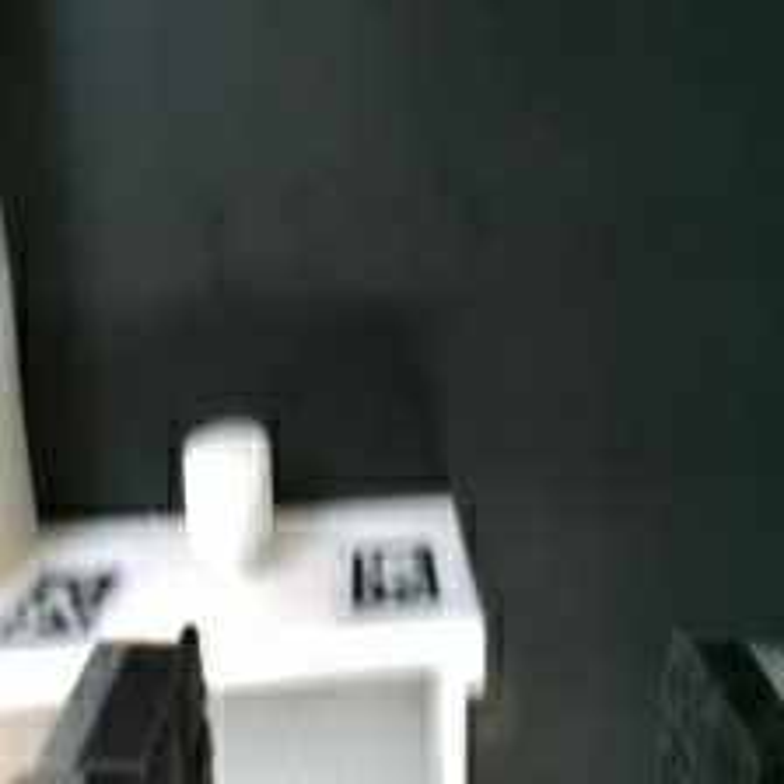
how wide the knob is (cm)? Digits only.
1.9
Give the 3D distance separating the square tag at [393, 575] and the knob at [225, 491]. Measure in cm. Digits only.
3.9
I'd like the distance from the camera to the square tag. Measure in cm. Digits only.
12.9
